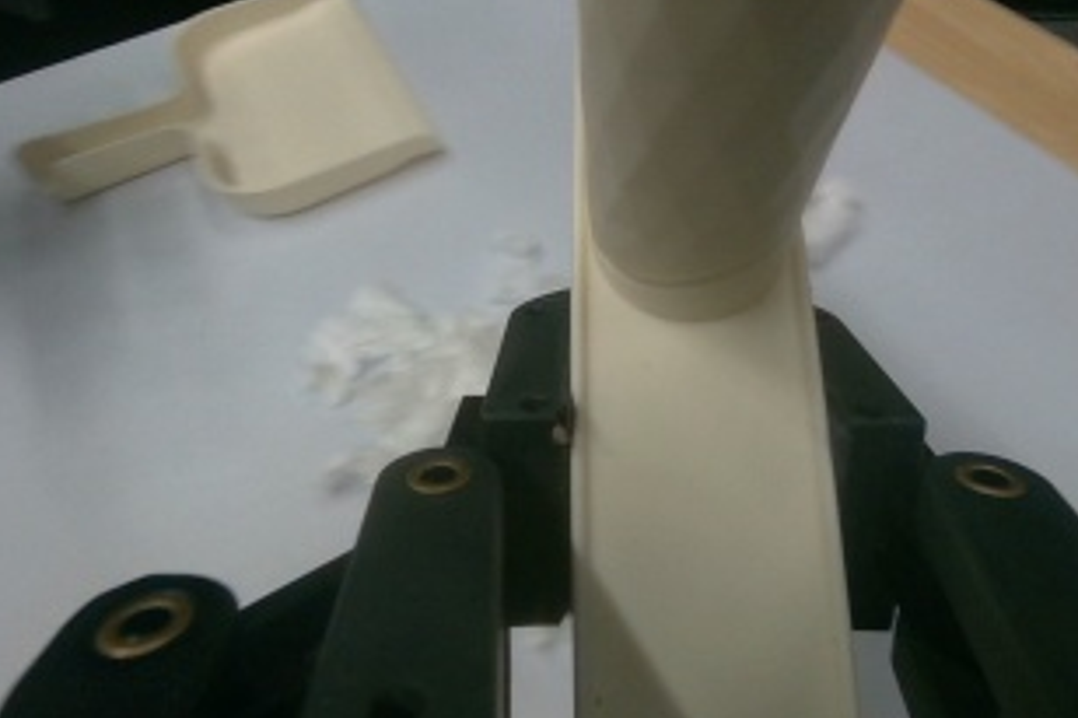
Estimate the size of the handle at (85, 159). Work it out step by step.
True span ≈ 7.3 cm
Opposite edges: (31, 176), (185, 130)
Span in the image = √((185 − 31)² + (176 − 130)²) = 161 px
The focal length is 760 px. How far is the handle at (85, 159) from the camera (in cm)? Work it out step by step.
Depth = focal length × true span / span in the image = 760 × 7.3 / 161 = 34.5 cm
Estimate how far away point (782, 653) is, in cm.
6.9
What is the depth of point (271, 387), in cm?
29.1
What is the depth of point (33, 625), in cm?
24.3
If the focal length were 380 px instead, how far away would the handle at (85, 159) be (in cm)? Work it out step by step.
Depth = focal length × true span / span in the image = 380 × 7.3 / 161 = 17.2 cm
